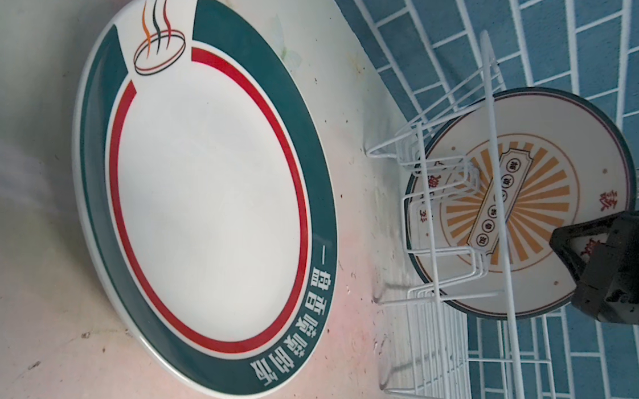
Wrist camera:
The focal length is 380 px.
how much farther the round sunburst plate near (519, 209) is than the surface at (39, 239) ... 10.7 inches
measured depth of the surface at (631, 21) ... 19.4 inches
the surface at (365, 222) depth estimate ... 15.9 inches
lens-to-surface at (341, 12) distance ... 18.0 inches
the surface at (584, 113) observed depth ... 15.2 inches
